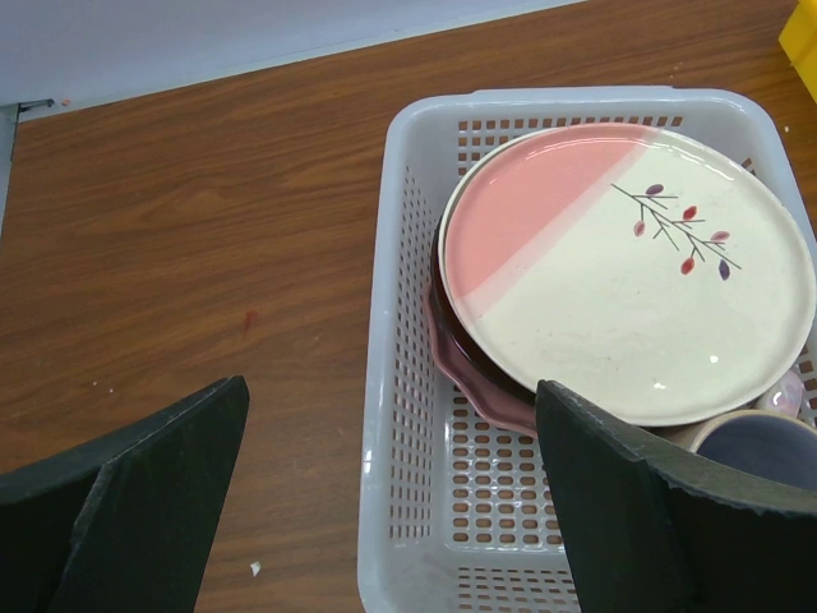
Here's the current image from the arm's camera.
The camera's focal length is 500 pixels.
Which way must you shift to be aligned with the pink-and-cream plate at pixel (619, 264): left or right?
right
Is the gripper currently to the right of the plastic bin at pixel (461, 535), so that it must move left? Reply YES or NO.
NO
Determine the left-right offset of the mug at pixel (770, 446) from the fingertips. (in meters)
0.19 right
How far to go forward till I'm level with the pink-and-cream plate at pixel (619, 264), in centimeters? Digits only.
14
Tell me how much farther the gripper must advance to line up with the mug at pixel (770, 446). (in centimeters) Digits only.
3
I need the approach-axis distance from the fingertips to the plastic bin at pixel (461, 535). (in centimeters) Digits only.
3
